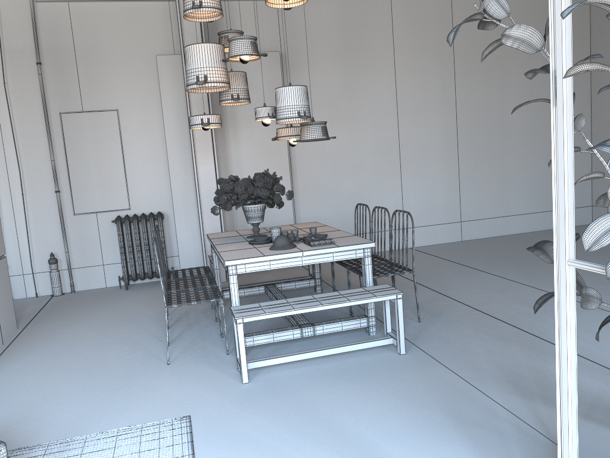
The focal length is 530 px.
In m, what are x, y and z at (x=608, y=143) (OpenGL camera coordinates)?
(0.74, 0.21, -1.29)

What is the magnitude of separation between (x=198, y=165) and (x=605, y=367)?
497 cm

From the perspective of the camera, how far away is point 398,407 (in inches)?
124

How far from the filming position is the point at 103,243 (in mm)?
7125

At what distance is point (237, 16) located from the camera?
23.8ft

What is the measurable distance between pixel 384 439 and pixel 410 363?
1039 millimetres

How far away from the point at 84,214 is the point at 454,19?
6100 mm

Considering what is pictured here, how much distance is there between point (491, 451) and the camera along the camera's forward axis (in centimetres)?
263

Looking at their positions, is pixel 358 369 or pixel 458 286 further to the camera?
pixel 458 286

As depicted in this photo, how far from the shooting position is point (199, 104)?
6.65 metres

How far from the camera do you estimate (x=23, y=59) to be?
21.8 feet

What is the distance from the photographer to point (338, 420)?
3.06 meters

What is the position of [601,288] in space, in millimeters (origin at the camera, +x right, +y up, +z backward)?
(2943, -593, -5235)

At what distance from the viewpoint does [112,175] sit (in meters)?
7.06

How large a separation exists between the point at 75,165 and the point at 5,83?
1.27 metres

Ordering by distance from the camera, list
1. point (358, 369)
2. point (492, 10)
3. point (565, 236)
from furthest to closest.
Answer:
point (358, 369) > point (492, 10) > point (565, 236)

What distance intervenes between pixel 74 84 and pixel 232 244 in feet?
12.0

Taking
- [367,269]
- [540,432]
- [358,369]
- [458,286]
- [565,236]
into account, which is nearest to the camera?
[565,236]

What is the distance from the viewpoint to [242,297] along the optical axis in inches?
239

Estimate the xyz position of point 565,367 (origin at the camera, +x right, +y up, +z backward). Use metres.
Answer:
(0.82, -0.43, -1.65)

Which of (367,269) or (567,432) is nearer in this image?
(567,432)

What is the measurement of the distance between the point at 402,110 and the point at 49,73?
4918 mm

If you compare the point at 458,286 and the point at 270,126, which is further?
the point at 270,126
